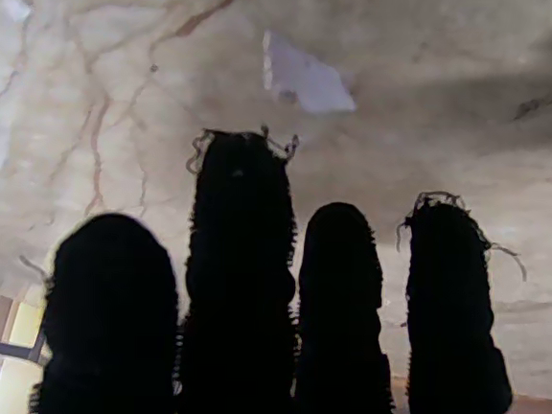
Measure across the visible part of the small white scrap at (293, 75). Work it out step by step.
True size: about 2.6 cm
Edges: (262, 56), (352, 111)
Apparent size = sqrt((352 - 262)^2 + (111 - 56)^2) = 105 px
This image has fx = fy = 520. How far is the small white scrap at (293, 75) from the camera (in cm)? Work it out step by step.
Distance from the camera = focal length * true size / apparent size = 520 * 2.6 / 105 = 12.9 cm
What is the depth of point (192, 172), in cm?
18.2
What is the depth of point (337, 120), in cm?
13.8
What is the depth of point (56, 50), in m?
0.136
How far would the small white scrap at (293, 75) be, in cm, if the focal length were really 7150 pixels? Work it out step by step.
Distance from the camera = focal length * true size / apparent size = 7150 * 2.6 / 105 = 177.0 cm
